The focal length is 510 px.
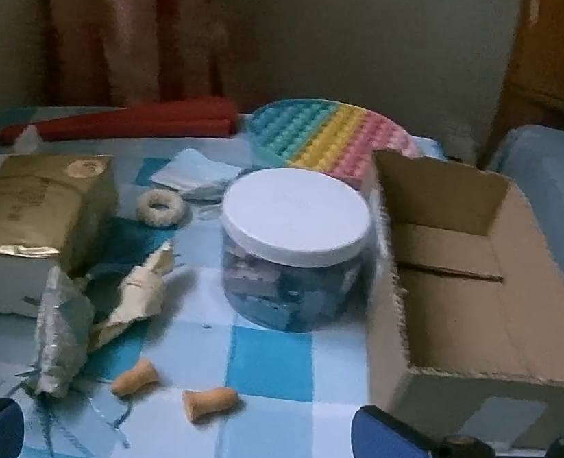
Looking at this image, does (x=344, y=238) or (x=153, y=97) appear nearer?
(x=344, y=238)

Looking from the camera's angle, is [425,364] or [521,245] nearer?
[425,364]

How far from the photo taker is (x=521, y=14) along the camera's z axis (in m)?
1.010

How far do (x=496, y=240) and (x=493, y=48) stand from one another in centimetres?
93.0

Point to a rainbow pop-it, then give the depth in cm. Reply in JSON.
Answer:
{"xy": [327, 141], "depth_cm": 55.0}

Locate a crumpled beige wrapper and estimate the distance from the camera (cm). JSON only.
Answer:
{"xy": [139, 292], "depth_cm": 31.6}

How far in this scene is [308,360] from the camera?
31.3 cm

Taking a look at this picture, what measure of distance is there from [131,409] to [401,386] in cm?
14.9

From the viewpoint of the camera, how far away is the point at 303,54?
121.5 cm

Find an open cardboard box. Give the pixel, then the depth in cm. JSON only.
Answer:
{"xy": [475, 285], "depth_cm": 38.9}

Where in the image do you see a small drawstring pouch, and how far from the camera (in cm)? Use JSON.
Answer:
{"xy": [64, 333], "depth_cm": 26.4}

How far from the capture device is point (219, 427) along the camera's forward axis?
266mm

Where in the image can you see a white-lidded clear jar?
(297, 247)

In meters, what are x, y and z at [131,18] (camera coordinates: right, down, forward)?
(-0.181, -0.274, 0.597)

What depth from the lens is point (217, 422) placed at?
26.8cm

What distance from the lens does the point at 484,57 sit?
1168 millimetres

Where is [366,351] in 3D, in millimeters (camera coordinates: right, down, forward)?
(57, 78, 325)

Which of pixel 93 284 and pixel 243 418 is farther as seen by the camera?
pixel 93 284

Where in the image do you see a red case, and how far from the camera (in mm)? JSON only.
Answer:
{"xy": [125, 127], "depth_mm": 534}

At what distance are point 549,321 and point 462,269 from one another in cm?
10.3

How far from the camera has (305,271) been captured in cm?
30.5

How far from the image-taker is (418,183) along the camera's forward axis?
0.416m

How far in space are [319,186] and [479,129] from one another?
1089 millimetres
